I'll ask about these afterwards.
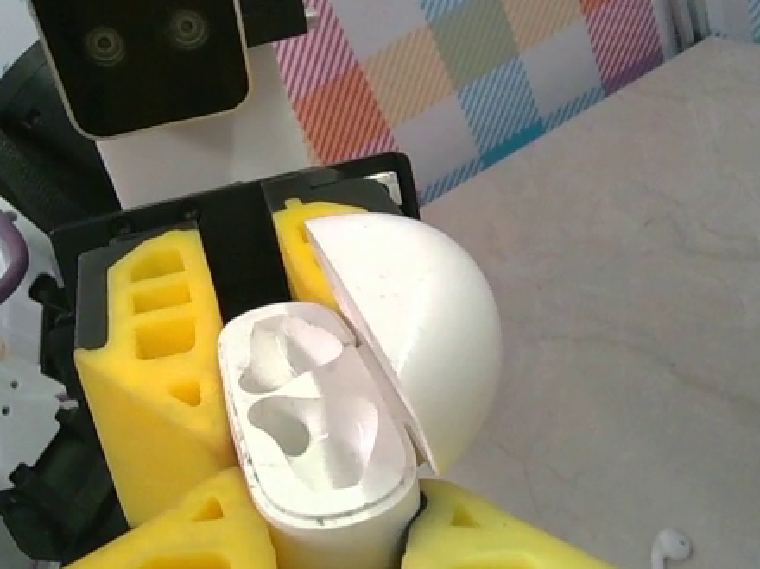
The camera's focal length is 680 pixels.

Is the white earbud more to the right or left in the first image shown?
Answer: right
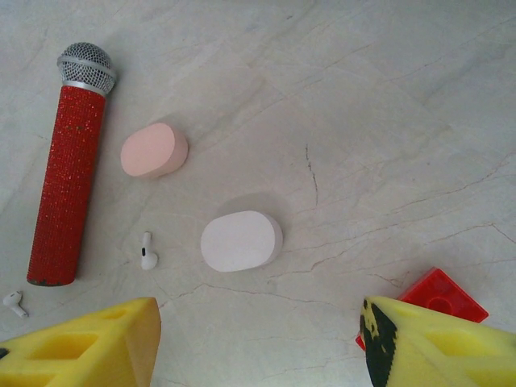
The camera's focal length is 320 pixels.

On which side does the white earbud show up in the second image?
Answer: left
